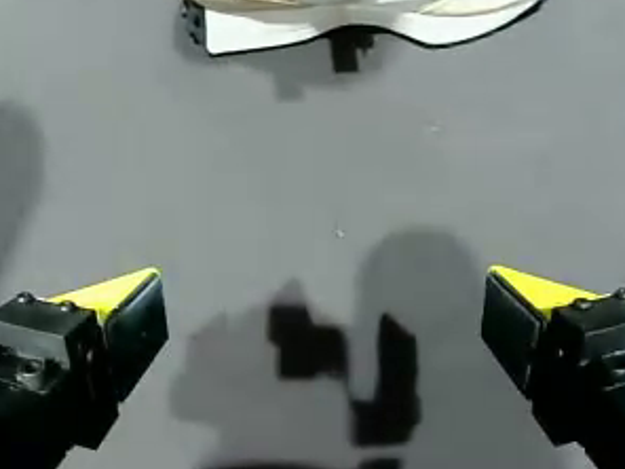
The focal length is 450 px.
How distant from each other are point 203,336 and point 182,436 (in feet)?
0.22

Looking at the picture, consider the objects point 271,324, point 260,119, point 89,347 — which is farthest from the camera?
point 260,119

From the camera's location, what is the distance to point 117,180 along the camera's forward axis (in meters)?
0.28

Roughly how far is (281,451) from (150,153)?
20.2cm

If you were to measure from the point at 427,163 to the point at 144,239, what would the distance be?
181 mm

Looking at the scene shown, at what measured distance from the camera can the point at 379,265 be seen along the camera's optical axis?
25.7 centimetres

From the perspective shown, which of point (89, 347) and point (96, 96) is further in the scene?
point (96, 96)

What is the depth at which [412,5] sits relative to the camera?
0.819 feet

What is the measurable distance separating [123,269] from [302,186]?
0.12m

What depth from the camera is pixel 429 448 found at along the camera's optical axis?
0.776ft

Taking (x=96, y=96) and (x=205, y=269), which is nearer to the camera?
(x=205, y=269)

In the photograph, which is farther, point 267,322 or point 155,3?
point 155,3

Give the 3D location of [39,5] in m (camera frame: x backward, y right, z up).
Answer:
(-0.308, -0.251, 0.187)

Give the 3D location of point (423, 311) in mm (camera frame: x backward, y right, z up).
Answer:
(-251, 62, -46)

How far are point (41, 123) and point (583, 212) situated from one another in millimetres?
387

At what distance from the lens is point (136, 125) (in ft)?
0.92

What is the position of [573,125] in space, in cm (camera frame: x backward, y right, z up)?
(-26.3, 17.9, 6.5)

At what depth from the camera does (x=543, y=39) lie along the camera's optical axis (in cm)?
27.5

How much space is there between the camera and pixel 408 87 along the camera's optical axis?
0.904 ft

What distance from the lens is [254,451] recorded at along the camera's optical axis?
242mm

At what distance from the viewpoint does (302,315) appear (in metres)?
0.26

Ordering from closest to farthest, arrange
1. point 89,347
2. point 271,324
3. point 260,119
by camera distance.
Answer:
point 89,347, point 271,324, point 260,119

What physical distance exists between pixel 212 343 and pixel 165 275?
49 millimetres
